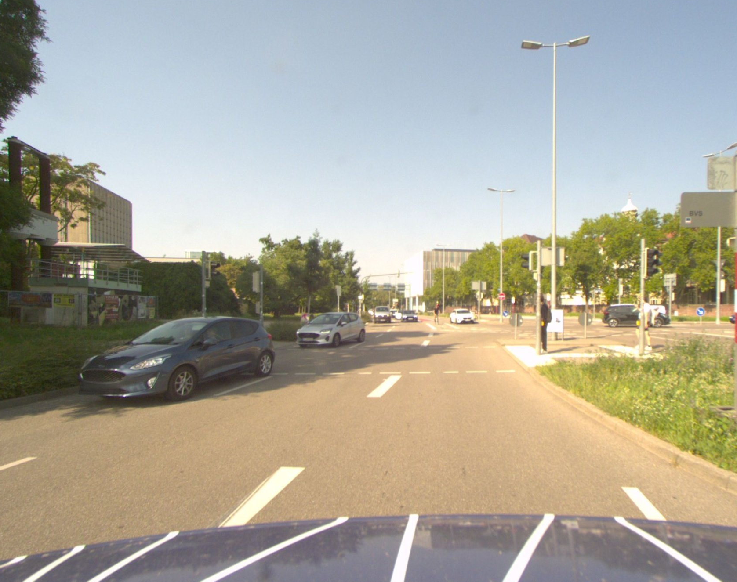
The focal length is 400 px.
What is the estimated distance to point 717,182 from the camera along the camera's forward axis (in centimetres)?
362

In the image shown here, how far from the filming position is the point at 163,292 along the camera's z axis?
42849 mm

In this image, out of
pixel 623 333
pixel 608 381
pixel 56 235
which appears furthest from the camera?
pixel 56 235

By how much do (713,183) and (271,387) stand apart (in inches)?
329

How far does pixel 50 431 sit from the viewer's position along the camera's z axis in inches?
250

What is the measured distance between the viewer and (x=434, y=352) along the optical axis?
14.6 m

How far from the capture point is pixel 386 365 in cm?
1161

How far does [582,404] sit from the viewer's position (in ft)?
18.3

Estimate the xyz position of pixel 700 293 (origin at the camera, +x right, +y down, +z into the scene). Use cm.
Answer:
(6049, 36, 6580)

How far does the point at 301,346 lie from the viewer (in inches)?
668

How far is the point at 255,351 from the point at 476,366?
5.73 m

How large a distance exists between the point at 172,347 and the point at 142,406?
4.21ft

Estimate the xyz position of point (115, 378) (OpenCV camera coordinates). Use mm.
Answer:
(-3972, 1425, 6865)

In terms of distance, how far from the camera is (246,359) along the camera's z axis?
357 inches

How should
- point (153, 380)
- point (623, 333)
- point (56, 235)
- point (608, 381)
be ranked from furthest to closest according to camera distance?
1. point (56, 235)
2. point (623, 333)
3. point (153, 380)
4. point (608, 381)

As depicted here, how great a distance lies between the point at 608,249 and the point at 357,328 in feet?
211

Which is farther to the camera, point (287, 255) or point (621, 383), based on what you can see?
point (287, 255)

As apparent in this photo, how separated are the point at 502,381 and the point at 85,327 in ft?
65.2

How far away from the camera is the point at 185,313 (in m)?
35.1

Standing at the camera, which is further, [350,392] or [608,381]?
[350,392]

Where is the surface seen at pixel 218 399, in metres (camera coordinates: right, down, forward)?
(-2.80, 2.10, 7.93)

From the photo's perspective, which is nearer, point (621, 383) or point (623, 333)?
point (621, 383)

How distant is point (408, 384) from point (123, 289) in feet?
69.5
